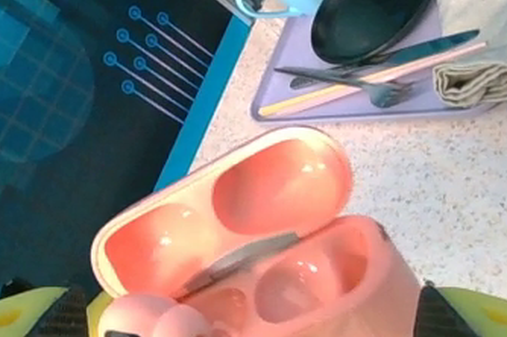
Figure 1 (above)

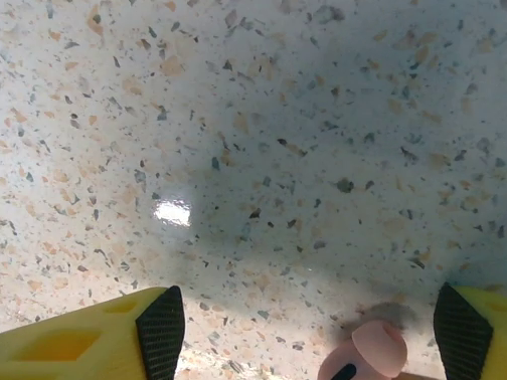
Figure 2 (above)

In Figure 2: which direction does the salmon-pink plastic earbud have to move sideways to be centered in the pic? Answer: left
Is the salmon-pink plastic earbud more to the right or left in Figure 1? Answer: left
